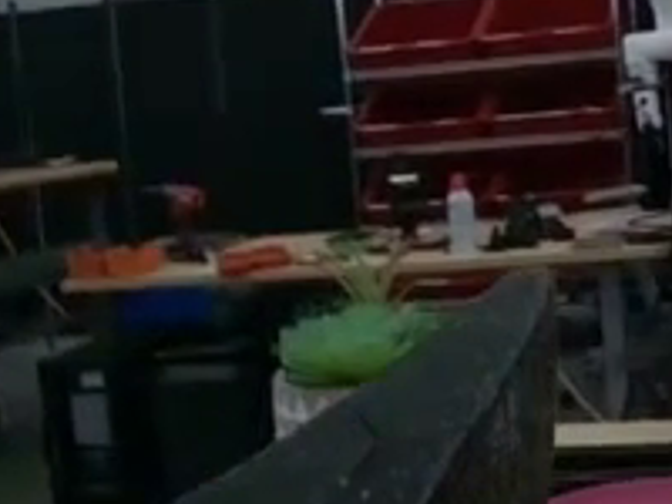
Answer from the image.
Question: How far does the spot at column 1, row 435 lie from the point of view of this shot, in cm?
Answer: Looks like 436.8 centimeters.

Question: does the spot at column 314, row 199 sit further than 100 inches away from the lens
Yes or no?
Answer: Yes

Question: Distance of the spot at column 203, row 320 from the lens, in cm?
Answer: 320.5 centimeters from the camera.

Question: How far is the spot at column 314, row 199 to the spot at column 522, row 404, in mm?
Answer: 4296 millimeters

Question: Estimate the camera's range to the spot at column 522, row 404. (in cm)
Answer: The camera is 8.4 centimeters from the spot at column 522, row 404.

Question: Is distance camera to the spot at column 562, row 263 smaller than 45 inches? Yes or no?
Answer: No

